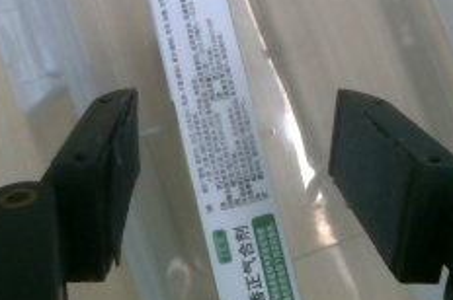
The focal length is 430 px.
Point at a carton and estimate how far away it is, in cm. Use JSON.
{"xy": [223, 150], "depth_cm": 14.7}
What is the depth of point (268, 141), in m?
0.24
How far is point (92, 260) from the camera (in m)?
0.07
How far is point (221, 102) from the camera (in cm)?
14.8
